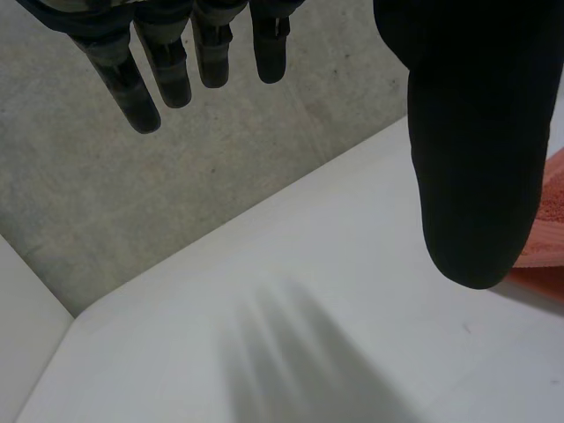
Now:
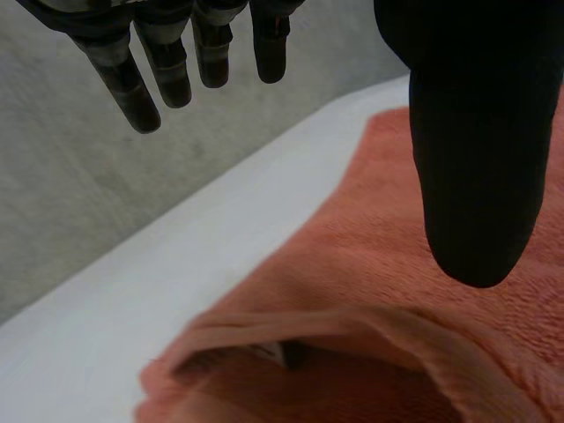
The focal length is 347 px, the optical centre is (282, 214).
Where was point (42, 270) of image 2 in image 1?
[261, 181]
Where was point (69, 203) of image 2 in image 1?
[284, 126]
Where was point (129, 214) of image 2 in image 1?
[328, 142]
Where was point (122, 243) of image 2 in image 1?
[321, 167]
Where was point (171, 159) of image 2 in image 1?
[369, 93]
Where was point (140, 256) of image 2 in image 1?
[351, 175]
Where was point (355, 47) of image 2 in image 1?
out of view
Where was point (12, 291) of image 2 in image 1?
[240, 193]
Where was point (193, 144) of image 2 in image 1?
[390, 79]
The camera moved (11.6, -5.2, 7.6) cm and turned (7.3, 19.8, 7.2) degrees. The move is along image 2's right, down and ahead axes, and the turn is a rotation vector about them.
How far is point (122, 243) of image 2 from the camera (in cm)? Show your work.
Match in image 1: (321, 167)
Lens distortion: small
With the camera's turn undone = (321, 167) rotated by (-7.3, -19.8, -7.2) degrees = (196, 214)
Disparity in x = 196 - 122 = 74 px
Pixels from centre = 196 - 282 = -86 px
Depth = (focal length × move right - pixels from centre × move ahead) / disparity = (347 × 11.6 - (-86) × 7.6) / 74 = (4025.2 - (-653.6)) / 74 = 4678.8 / 74 = 63.2 cm
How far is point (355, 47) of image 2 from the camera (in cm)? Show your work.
Match in image 1: out of view, so can't triangulate
Estimated depth ≈ 98.9 cm
